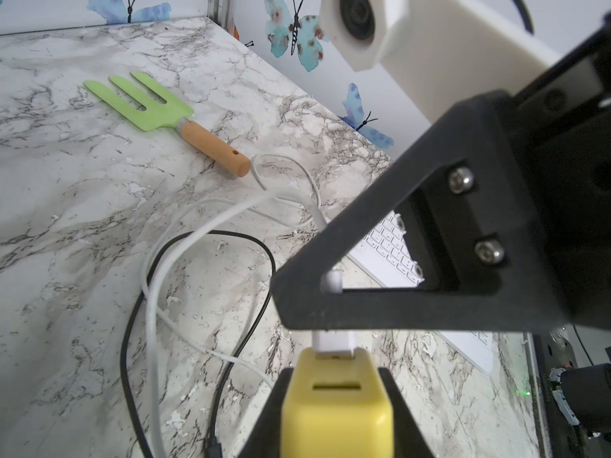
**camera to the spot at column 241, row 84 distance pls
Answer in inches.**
16.8 in.

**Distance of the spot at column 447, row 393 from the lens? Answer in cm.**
25.9 cm.

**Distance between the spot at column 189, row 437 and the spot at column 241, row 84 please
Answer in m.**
0.427 m.

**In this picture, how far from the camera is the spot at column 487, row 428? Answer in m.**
0.254 m.

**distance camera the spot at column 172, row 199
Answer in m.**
0.269 m.

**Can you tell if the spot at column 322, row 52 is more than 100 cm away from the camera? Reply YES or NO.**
NO.

